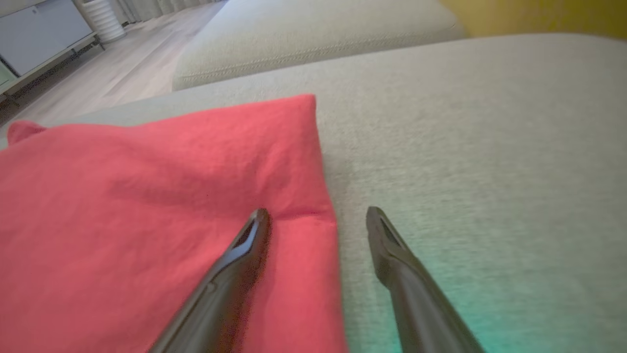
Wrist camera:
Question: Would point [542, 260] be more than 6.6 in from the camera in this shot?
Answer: nope

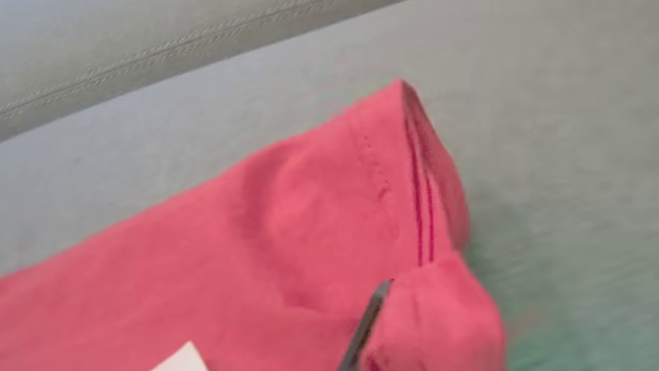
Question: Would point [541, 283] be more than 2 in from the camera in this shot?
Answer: yep

